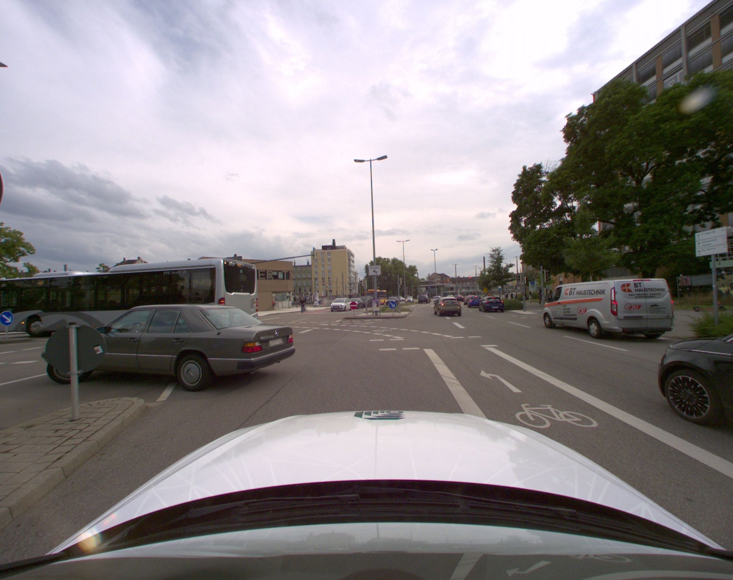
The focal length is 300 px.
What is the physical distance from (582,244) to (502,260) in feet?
60.5

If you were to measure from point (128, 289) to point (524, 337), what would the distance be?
18.8 metres

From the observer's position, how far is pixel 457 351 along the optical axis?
318 inches

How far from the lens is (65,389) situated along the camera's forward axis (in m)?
5.50

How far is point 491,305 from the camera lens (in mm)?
26073

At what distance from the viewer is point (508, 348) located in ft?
27.8

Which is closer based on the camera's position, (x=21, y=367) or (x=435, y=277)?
(x=21, y=367)

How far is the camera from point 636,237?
23.3 metres

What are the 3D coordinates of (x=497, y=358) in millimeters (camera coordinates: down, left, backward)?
(1629, -3149, -7098)

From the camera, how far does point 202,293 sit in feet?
41.3

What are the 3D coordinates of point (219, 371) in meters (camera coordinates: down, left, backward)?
(1.32, 2.41, -4.97)

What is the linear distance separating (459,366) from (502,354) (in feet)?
5.60

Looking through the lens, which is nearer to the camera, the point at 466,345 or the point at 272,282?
the point at 466,345

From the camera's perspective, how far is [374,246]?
77.0ft

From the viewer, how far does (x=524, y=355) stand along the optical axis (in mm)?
7380

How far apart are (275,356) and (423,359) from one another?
360 centimetres

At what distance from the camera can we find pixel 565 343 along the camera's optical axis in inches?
360

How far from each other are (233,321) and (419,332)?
8.37 m

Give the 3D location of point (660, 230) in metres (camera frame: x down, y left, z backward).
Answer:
(-4.38, -22.17, -22.16)

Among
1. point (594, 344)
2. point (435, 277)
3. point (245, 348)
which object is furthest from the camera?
point (435, 277)

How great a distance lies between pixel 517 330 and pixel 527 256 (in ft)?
70.7

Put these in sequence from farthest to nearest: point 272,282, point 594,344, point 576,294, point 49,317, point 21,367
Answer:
point 272,282 > point 49,317 > point 576,294 > point 594,344 > point 21,367

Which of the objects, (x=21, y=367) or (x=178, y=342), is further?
(x=21, y=367)
